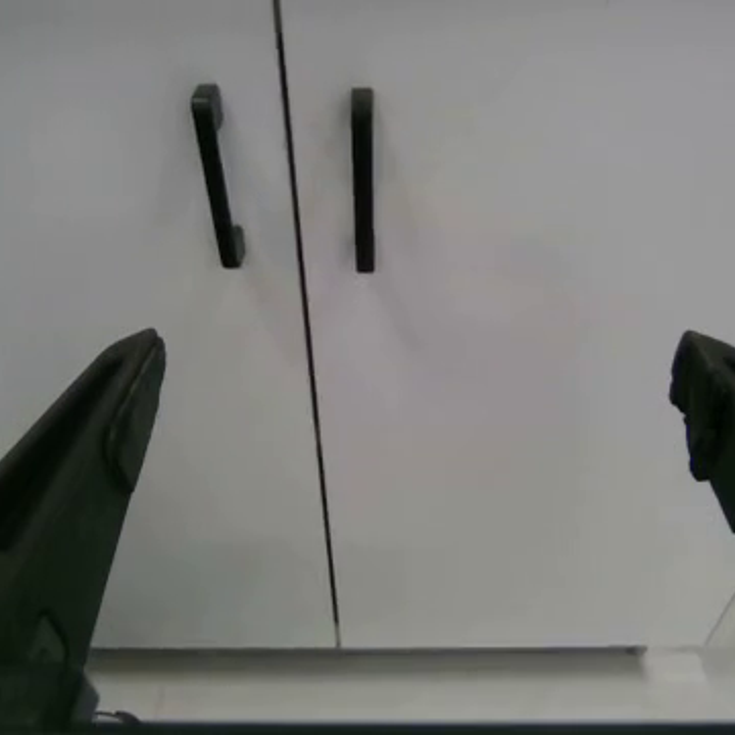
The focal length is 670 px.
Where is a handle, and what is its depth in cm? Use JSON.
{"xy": [205, 103], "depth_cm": 33.0}
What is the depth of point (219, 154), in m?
0.349
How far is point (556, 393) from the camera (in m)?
0.477
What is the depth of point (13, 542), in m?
0.082
